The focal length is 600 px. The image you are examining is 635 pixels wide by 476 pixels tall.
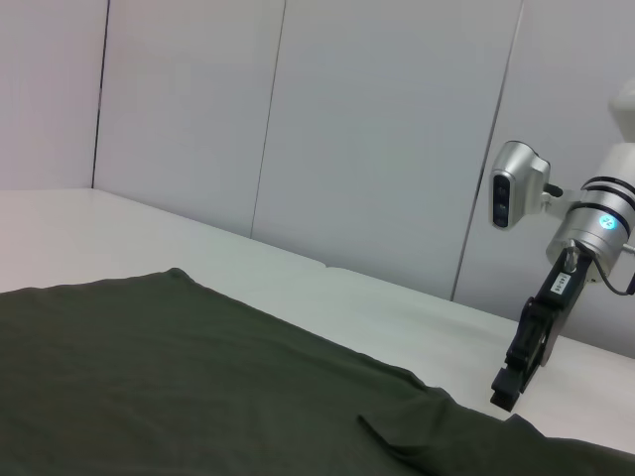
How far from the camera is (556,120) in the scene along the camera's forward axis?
823 millimetres

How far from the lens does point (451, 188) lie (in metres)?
0.893

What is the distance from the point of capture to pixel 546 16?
0.811 metres

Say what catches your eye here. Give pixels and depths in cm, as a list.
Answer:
- cloth [148,378]: 50.4 cm

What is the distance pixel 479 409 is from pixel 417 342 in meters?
0.147

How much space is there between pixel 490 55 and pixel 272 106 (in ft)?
1.153

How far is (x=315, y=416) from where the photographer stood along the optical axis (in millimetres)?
489

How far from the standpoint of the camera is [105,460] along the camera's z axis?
39.1 cm

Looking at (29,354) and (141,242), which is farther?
(141,242)

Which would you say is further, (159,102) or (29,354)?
(159,102)

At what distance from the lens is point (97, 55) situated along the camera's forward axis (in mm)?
1107

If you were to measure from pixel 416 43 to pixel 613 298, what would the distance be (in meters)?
0.451

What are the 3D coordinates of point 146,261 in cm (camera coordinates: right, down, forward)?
(-22.1, 2.7, 81.4)

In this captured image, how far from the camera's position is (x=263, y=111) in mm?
1010

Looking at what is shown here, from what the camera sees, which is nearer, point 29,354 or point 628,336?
point 29,354

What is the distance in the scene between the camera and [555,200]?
2.036ft

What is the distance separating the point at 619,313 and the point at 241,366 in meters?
0.545

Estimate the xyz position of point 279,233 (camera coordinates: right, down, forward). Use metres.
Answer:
(-0.054, -0.013, 1.029)
